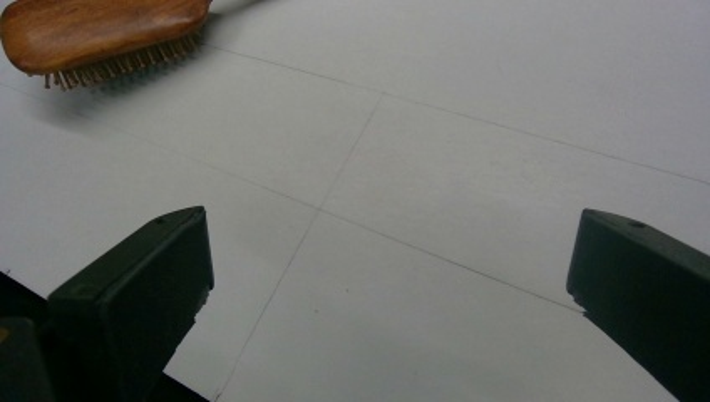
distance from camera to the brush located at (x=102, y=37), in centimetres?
23.4 centimetres
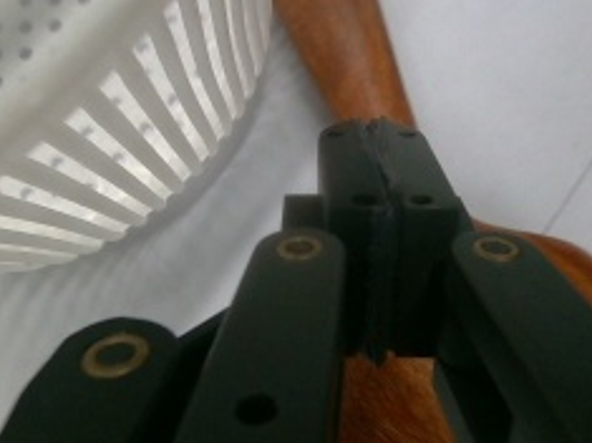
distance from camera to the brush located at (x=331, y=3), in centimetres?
15.3 centimetres
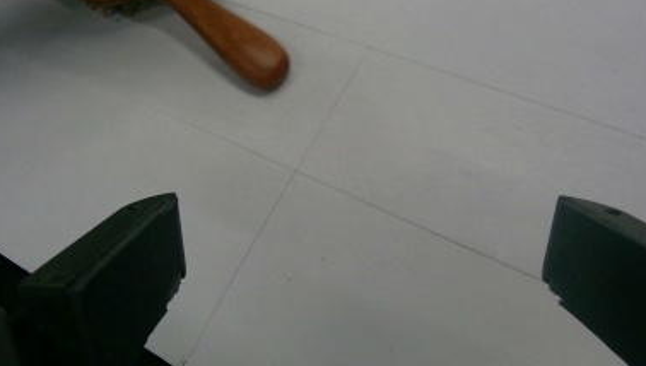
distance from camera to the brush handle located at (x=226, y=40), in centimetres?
22.0 centimetres
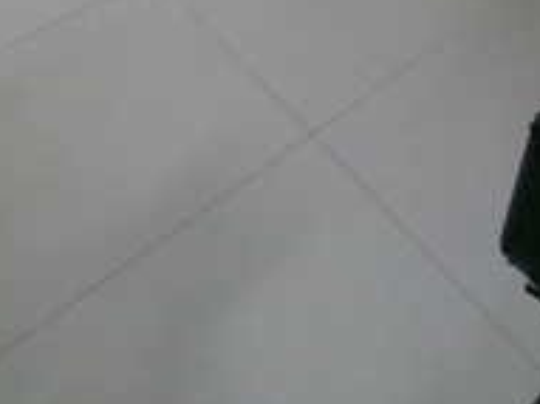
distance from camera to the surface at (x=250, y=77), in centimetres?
23.2 centimetres
